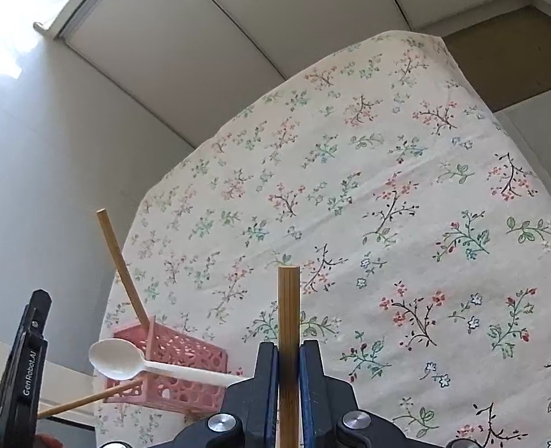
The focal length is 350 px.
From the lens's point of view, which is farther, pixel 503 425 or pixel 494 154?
pixel 494 154

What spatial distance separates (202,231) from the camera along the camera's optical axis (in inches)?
19.60

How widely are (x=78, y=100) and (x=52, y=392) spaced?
0.760 m

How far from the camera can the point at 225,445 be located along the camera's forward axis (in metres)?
0.067

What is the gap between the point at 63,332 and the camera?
575mm

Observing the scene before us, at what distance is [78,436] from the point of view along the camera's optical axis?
0.410 meters

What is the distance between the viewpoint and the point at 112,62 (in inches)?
35.95

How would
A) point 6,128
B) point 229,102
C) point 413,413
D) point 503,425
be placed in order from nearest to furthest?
point 503,425, point 413,413, point 6,128, point 229,102

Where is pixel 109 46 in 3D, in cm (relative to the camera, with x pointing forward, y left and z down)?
(87.0, 49.0, -53.8)

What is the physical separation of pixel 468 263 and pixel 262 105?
42.5 cm

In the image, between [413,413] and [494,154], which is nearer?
[413,413]

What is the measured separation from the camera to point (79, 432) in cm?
41.6

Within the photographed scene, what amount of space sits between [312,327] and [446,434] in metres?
0.152

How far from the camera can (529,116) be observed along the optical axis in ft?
1.981

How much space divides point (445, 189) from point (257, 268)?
0.217m

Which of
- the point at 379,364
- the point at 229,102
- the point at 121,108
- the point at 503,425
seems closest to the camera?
the point at 503,425

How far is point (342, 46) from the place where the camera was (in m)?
0.917

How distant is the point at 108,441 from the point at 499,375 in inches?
19.17

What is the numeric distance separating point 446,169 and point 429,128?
0.060 metres

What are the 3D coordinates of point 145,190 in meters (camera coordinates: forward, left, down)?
(0.933, 0.361, -0.098)

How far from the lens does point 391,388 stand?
23.5 cm

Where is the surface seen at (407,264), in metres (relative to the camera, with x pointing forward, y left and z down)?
(0.279, -0.111, 0.032)

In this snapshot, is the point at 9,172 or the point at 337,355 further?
the point at 9,172
